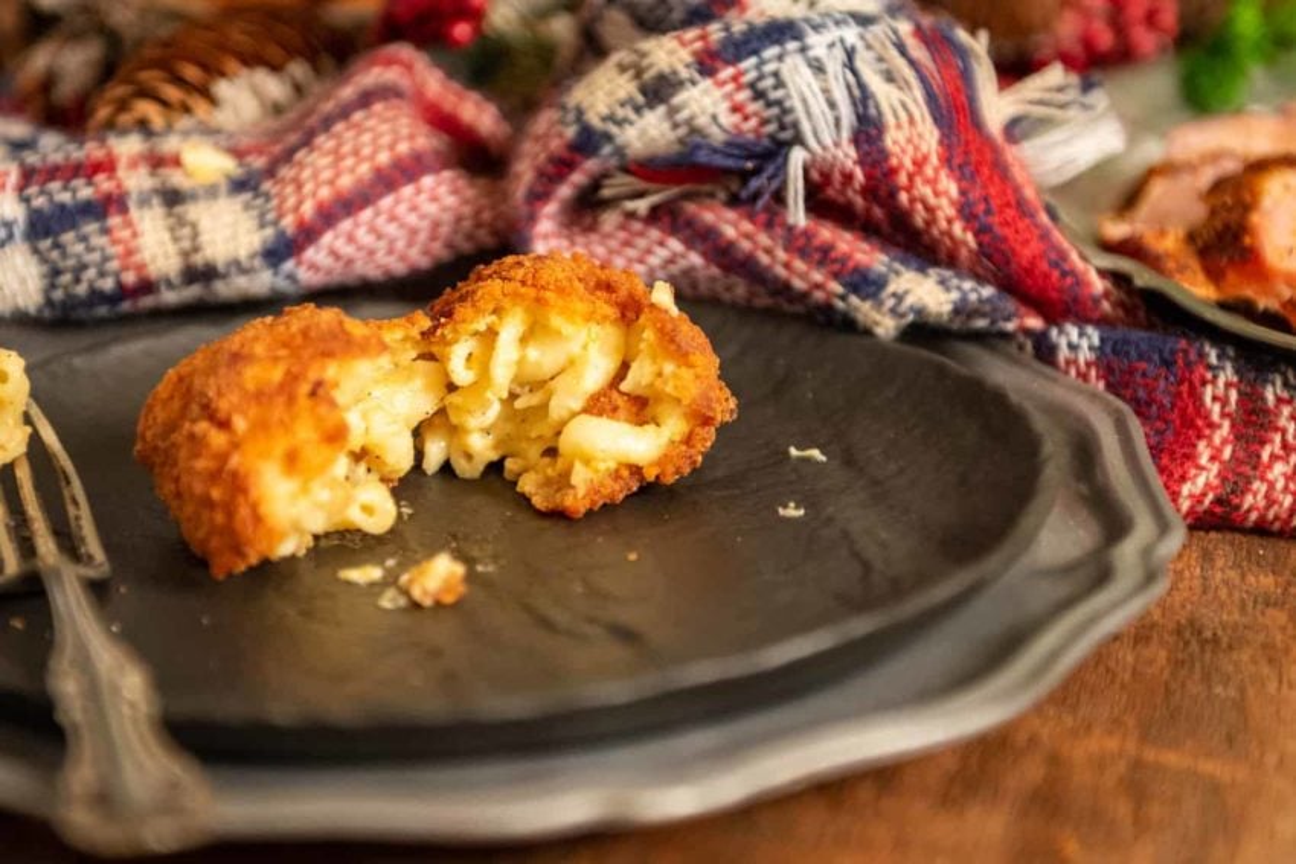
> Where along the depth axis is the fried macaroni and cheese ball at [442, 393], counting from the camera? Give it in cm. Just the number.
37.5
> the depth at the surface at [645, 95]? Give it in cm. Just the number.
44.3
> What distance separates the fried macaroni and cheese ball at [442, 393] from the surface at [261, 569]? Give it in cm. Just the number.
5.1
